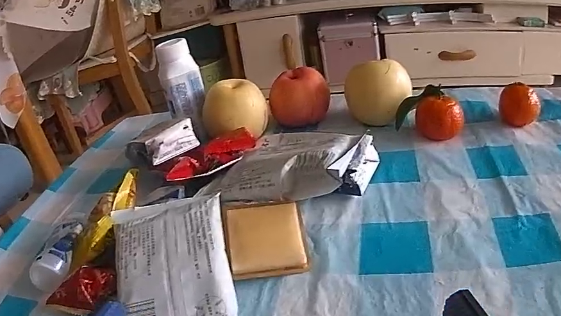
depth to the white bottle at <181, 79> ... 45 cm
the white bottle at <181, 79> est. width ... 5 cm
